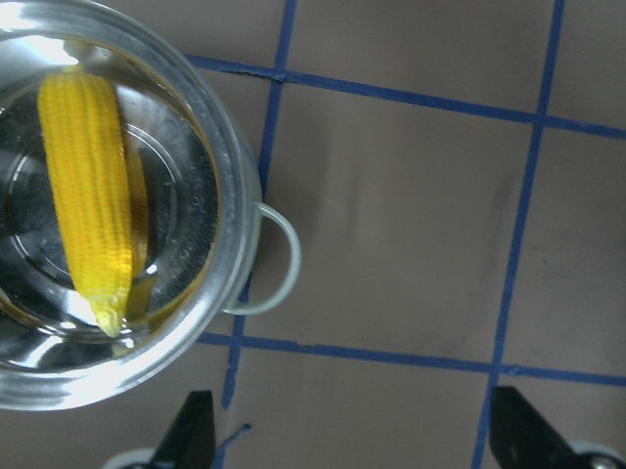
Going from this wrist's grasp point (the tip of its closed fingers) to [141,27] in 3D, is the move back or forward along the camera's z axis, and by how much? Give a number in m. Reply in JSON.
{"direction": "forward", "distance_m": 0.097}

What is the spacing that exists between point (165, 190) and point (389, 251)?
19.9 cm

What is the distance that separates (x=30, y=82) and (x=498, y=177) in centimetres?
38.2

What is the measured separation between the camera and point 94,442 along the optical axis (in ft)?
1.320

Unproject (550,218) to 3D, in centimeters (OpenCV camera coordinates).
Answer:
(22.0, -1.7, 42.2)

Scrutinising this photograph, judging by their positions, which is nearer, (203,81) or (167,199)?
(203,81)

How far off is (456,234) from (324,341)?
156 millimetres

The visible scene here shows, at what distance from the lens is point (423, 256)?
1.360 feet

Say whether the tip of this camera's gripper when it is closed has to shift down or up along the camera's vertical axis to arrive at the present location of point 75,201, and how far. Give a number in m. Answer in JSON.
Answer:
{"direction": "up", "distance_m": 0.080}

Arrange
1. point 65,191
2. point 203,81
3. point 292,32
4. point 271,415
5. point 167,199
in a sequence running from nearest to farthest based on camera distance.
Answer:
point 203,81, point 65,191, point 167,199, point 292,32, point 271,415

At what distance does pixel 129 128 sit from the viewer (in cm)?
33.6

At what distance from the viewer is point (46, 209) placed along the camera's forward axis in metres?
0.347

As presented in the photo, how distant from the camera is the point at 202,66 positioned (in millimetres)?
385

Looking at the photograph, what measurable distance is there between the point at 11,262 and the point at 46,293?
0.035 metres

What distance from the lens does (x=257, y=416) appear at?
41.3cm

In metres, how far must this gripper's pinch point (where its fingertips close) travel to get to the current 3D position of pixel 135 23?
0.232

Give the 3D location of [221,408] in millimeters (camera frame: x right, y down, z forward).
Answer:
(-84, 156, 410)

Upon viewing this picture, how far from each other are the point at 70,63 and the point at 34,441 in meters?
0.323

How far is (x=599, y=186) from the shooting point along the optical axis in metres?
0.424

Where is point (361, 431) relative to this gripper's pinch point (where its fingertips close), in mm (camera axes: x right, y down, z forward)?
(32, 124, 262)

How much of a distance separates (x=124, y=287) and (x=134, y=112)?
127mm

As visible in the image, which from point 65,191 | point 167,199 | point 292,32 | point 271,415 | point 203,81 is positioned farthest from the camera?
point 271,415

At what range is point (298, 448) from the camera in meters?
0.419

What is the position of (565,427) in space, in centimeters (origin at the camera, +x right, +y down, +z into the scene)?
(24.5, 18.7, 44.1)

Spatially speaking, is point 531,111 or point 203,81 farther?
point 531,111

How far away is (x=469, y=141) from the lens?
41.0 centimetres

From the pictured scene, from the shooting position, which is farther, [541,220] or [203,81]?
[541,220]
